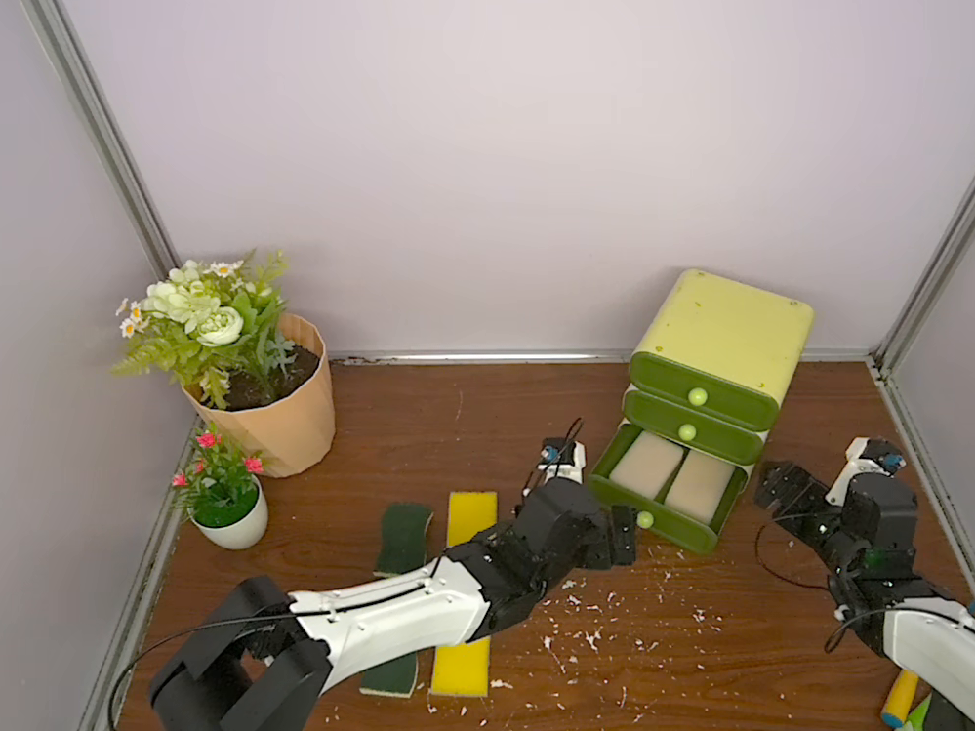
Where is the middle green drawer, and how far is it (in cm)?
(656, 413), 97.4 cm
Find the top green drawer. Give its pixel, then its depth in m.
(688, 385), 0.925 m
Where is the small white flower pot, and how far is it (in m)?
(246, 532), 0.949 m
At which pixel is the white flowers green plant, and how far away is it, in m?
(219, 327), 0.843 m
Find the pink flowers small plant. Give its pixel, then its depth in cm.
(222, 485), 95.5 cm
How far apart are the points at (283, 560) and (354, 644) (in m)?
0.539
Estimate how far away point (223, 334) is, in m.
0.843
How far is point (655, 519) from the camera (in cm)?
97.8
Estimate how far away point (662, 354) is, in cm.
93.2
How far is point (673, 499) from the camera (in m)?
1.021
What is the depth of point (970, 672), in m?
0.529
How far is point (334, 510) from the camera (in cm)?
101.9
